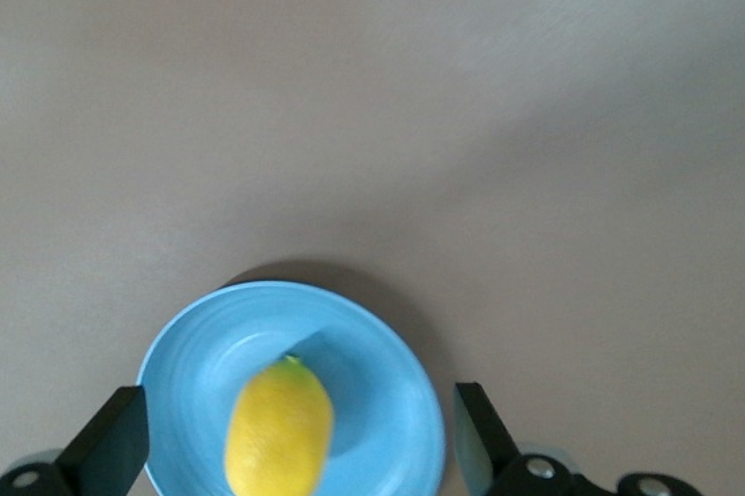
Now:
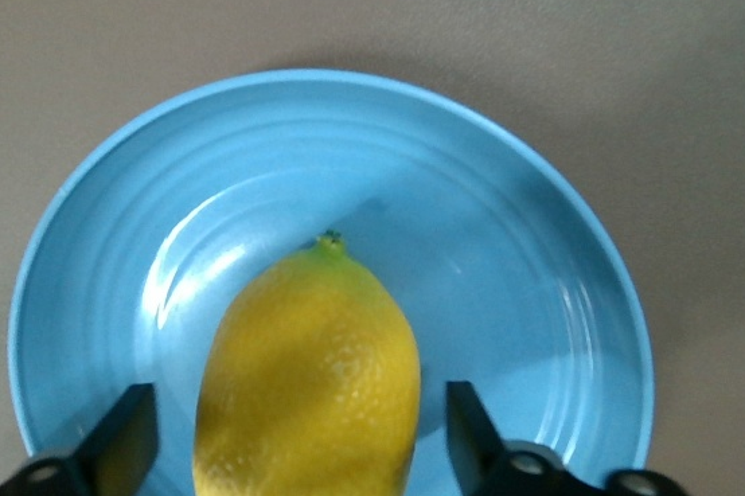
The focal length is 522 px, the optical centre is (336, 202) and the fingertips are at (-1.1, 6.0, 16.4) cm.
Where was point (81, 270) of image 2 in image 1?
[168, 362]
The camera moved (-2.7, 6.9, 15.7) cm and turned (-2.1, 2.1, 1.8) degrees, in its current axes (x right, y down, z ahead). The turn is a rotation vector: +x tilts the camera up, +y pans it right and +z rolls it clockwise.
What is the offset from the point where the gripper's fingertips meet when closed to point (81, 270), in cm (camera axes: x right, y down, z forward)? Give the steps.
Match in image 1: (168, 362)
Lens distortion: small
Corrected for the turn = (168, 362) rotated by (2.1, -2.1, -1.8) degrees = (153, 349)
Disparity in y = 349 − 270 = 79 px
Pixels from centre = 349 − 202 = 147 px
Depth = (focal length × move down − pixels from centre × move ahead) ÷ disparity = (522 × 6.9 − 147 × 15.7) ÷ 79 = (3601.8 − 2307.9) ÷ 79 = 1293.9 ÷ 79 = 16.4 cm
Right of the camera = (x − centre x) × depth ÷ focal length = (81 − 336) × 16.4 ÷ 522 = -8.0 cm
Down from the camera = (y − centre y) × depth ÷ focal length = (270 − 202) × 16.4 ÷ 522 = 2.1 cm
Offset = (right, down, depth) − fingertips = (-8.0, 2.1, 16.4) − (-1.1, 6.0, 16.4) = (-6.9, -3.9, 0.0) cm
Is that point where the fingertips would close? no
